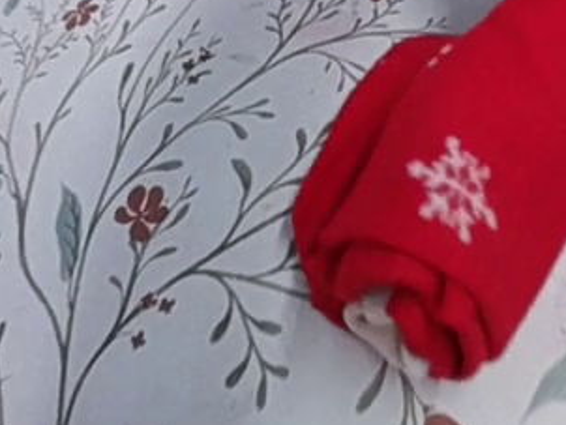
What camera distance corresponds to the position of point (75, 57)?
19.5 cm

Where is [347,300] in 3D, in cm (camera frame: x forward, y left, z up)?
(10.7, -1.1, -1.5)

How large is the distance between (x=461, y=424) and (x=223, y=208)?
7.6cm

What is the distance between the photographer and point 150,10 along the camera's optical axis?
197 millimetres

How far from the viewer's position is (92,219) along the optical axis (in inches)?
6.43

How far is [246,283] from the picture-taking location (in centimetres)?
14.5

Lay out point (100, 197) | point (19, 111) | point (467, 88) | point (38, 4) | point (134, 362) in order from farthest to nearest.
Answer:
point (38, 4) → point (19, 111) → point (100, 197) → point (134, 362) → point (467, 88)

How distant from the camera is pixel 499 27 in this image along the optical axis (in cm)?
11.1

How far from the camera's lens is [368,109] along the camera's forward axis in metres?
0.14

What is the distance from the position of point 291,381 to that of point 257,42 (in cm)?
9.8

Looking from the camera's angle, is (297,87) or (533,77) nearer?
(533,77)

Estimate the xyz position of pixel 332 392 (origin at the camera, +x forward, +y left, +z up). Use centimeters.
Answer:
(12.9, -1.0, -3.7)

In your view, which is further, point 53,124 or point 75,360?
point 53,124

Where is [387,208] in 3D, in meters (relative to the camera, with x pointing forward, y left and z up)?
(0.099, -0.016, 0.001)

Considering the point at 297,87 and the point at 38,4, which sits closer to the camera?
the point at 297,87

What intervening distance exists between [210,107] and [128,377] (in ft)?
0.24

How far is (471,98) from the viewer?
0.10m

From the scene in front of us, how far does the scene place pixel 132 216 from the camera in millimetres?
161

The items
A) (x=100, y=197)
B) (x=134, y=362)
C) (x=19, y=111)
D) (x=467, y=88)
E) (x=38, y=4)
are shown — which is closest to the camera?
(x=467, y=88)

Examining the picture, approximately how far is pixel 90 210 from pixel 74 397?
0.05m

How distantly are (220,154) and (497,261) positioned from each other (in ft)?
0.28

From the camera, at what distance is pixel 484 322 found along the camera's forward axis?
97mm

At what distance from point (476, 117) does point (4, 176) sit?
13.8 centimetres
